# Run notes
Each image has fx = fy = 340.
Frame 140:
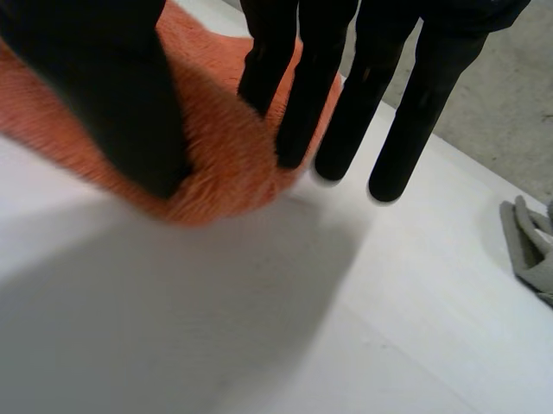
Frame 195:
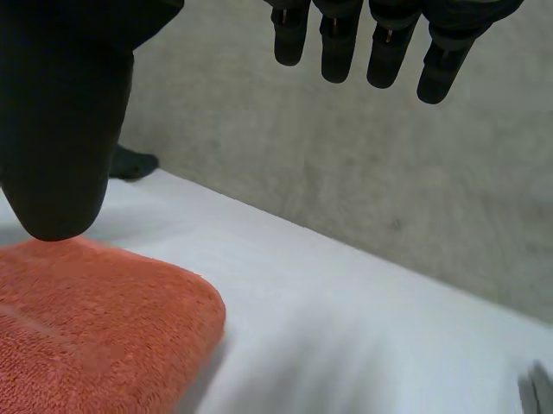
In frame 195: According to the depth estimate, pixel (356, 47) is 597 millimeters from the camera.
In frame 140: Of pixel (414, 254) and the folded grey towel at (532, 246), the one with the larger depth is the folded grey towel at (532, 246).
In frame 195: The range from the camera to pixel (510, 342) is 426 millimeters.
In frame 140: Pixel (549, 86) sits 496 millimeters from the camera.
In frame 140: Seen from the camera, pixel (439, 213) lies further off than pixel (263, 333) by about 139 millimeters.
